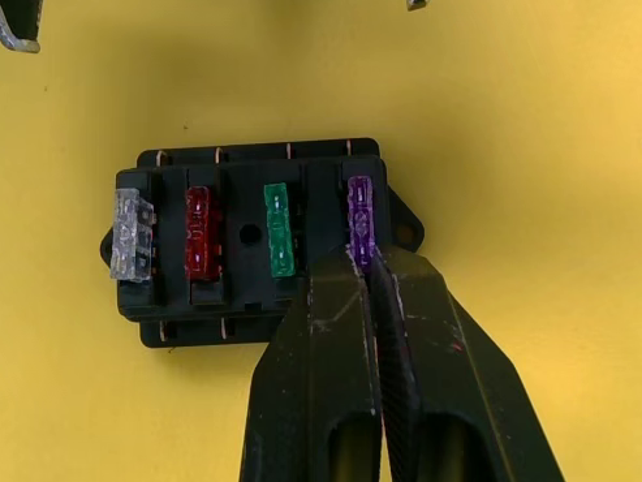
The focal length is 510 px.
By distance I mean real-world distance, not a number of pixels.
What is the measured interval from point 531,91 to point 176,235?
0.321 ft

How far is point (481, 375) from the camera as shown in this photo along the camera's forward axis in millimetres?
65

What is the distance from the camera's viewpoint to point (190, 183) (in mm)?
117

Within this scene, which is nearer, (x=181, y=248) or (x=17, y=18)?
(x=17, y=18)

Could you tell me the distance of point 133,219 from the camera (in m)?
0.108

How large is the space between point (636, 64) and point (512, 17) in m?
0.035

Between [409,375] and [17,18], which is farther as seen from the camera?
[17,18]

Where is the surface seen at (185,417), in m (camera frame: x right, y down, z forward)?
(-0.034, 0.044, 0.130)

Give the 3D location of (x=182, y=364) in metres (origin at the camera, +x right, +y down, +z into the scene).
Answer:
(-0.035, 0.031, 0.132)

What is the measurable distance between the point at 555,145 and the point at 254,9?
0.294 feet

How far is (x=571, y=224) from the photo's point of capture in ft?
0.421

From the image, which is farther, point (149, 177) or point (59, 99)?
point (59, 99)

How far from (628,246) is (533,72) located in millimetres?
51

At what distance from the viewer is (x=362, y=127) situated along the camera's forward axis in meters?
0.134

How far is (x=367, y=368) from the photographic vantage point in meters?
0.064

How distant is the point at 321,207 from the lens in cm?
11.6

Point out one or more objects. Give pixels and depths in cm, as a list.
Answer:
- green fuse (278, 229): 11.0 cm
- purple fuse (358, 212): 10.4 cm
- fuse box (253, 241): 11.8 cm
- grey fuse (130, 235): 10.8 cm
- red fuse (202, 233): 10.9 cm

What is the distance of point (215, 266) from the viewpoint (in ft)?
0.368
